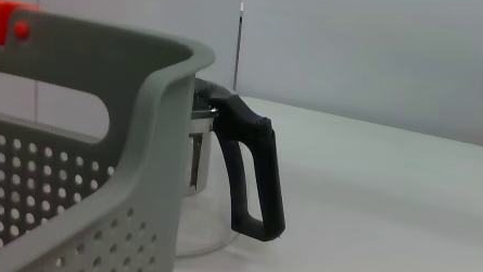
> Okay, and how long is the black handle at [237, 123]?
A: 17.7 centimetres B: 28.4 centimetres C: 11.1 centimetres
C
